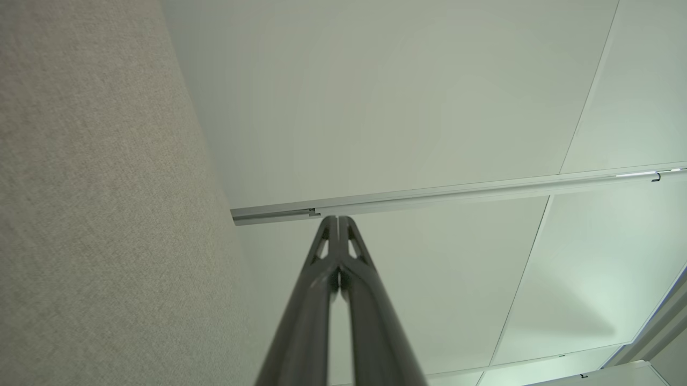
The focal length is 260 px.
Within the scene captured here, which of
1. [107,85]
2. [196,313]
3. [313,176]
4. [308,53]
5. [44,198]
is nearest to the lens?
[44,198]

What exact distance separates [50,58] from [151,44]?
4.54 inches

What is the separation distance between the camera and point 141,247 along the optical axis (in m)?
0.205

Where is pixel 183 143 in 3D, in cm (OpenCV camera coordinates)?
(-16.9, -4.7, 28.5)

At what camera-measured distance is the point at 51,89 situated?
5.62 inches

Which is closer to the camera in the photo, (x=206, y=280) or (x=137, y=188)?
(x=137, y=188)

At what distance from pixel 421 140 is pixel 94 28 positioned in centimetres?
53.0

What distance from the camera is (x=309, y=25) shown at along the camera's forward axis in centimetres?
46.2

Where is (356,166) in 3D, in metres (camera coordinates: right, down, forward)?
(0.034, -0.045, 0.591)

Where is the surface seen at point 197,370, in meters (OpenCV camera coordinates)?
(-0.145, 0.186, 0.261)

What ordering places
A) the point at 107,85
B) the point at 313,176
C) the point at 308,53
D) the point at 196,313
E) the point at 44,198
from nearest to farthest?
the point at 44,198 → the point at 107,85 → the point at 196,313 → the point at 308,53 → the point at 313,176

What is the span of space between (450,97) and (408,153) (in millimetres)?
140

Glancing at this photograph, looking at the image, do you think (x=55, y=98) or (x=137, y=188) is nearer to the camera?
(x=55, y=98)

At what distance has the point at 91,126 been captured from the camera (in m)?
0.169

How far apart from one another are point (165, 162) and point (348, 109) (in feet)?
1.180

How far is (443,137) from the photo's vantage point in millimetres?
577

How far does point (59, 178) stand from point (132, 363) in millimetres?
137

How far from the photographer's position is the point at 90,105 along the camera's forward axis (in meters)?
0.169

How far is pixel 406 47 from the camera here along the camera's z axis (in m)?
0.487

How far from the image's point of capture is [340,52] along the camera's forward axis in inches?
19.00

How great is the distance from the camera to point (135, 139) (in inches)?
8.19

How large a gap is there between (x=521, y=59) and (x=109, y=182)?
0.661 meters

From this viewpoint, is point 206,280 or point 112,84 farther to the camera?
point 206,280
